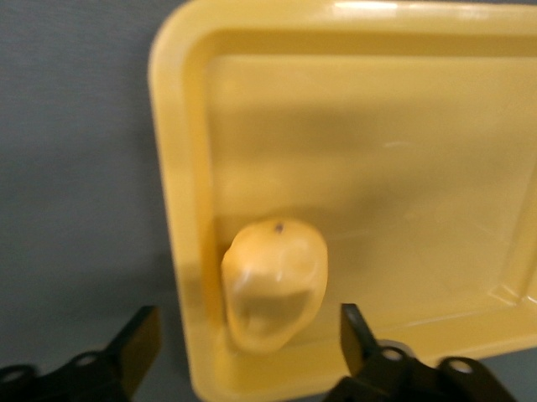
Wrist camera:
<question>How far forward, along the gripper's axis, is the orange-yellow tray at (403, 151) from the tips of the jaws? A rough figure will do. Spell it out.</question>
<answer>six centimetres</answer>
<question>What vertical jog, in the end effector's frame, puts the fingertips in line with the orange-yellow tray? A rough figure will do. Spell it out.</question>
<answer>up: nine centimetres</answer>
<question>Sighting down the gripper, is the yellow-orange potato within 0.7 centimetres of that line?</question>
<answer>no</answer>
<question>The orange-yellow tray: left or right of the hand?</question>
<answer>right</answer>
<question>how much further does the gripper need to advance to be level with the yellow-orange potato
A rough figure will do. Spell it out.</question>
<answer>three centimetres</answer>
